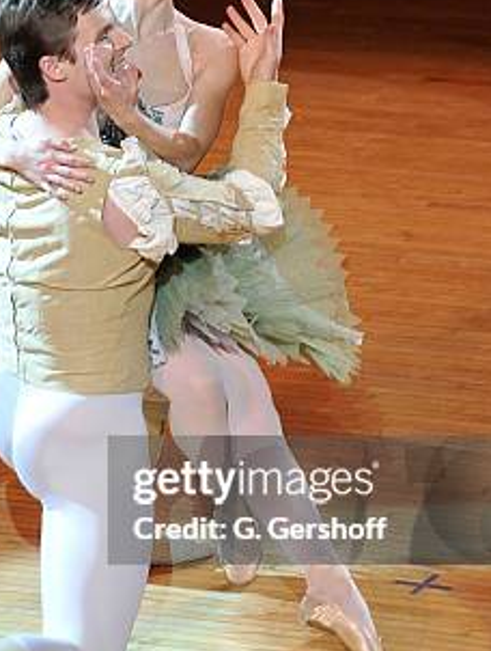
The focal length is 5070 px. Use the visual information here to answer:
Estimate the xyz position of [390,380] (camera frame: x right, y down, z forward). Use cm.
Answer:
(27, 10, 934)

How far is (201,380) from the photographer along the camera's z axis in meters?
7.68

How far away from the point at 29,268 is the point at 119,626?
530 millimetres

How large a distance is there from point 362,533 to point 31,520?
540mm

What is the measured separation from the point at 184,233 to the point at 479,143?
4.91 m

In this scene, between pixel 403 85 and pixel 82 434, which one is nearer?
pixel 82 434

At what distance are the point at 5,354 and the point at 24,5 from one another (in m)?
0.60

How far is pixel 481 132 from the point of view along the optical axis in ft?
40.0

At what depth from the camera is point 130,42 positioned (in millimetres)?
7143

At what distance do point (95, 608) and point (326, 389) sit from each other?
2.37 metres

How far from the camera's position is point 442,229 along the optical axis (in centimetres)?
1088

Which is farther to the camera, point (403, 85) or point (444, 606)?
point (403, 85)

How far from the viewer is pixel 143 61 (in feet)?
26.0

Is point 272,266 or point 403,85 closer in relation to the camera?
point 272,266

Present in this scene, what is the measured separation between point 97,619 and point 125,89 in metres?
0.74

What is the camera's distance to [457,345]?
9.64 metres

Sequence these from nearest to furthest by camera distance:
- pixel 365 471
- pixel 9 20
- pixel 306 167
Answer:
pixel 9 20, pixel 365 471, pixel 306 167

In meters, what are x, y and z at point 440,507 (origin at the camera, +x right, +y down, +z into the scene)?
(0.32, 0.30, 8.41)

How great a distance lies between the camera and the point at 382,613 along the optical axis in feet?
25.3

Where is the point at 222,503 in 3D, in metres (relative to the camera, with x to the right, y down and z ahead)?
(-0.04, 0.28, 7.89)

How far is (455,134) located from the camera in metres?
12.2

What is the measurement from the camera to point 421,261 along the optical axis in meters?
10.5

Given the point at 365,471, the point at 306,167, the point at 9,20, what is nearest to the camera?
the point at 9,20
